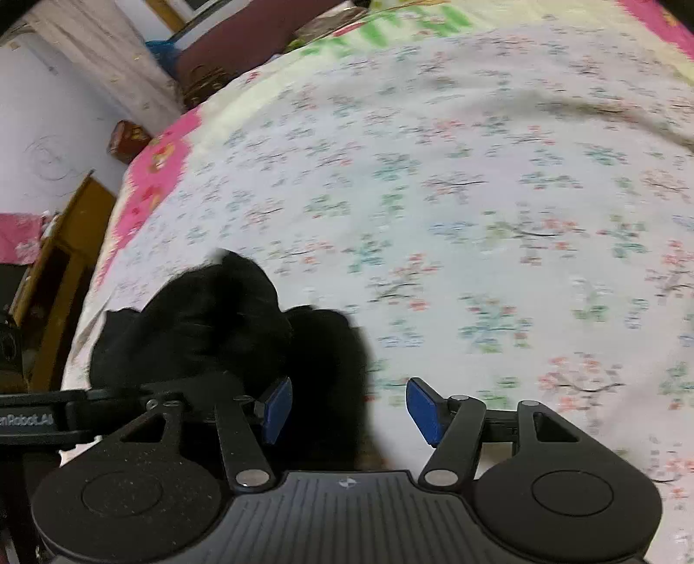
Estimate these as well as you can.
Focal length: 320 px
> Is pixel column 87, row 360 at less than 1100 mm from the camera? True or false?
true
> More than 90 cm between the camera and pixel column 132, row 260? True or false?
false
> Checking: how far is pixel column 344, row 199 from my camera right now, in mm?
335 mm
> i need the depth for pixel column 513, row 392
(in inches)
7.1 in
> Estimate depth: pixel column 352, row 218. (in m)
0.317 m
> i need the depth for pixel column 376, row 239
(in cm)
29.0 cm
